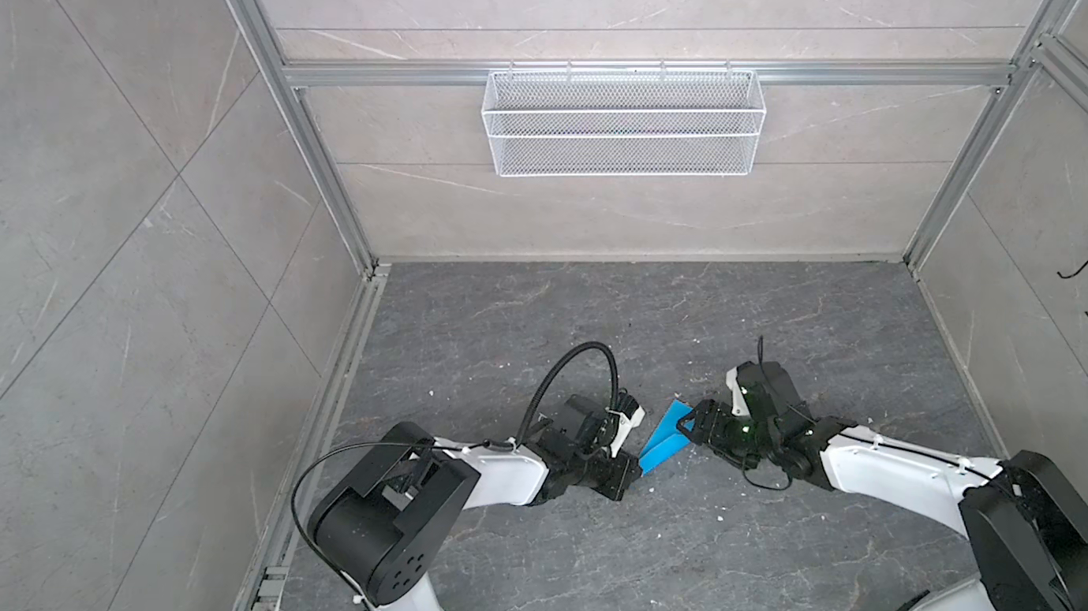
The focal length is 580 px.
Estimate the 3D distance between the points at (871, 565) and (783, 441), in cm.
30.3
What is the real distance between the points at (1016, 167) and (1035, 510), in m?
0.707
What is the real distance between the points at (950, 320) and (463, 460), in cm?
106.8
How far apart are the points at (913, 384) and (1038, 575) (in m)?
0.646
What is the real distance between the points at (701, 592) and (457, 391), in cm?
52.4
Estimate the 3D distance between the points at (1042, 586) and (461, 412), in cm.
82.0
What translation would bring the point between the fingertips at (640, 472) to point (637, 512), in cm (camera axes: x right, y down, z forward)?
-0.5, 5.3, -3.2
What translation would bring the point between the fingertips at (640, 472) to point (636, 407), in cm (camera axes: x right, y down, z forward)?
-0.8, -11.4, -5.3
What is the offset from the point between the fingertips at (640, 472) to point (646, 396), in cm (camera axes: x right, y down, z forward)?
1.5, -10.6, 9.8
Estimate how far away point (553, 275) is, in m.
1.212
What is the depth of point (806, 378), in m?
1.050
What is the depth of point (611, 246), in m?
1.255
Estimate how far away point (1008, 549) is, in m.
0.443
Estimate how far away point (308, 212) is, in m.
1.065
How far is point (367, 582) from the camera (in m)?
0.458
